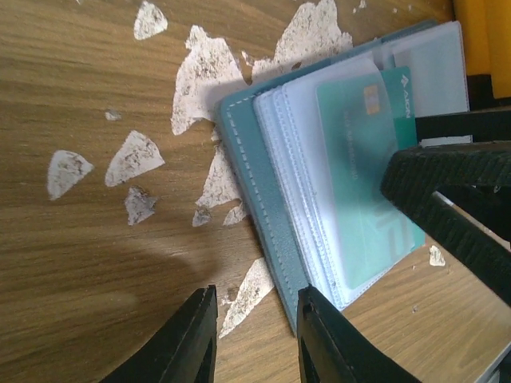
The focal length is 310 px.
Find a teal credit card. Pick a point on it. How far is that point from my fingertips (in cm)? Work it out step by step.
Where the fingertips would meet: pixel (256, 307), depth ~ 9.5 cm
Teal credit card: pixel (366, 111), depth ~ 12.3 cm
Ahead = object depth - fingertip depth = 12.3 - 9.5 = 2.8 cm
Right of the fingertips ~ 4.3 cm
Down from the fingertips ~ -6.7 cm
Total distance = sqrt(ahead**2 + right**2 + down**2) = sqrt(2.8**2 + 4.3**2 + (-6.7)**2) = 8.4 cm
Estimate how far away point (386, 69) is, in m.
0.13
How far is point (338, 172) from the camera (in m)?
0.12
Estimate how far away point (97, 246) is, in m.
0.08
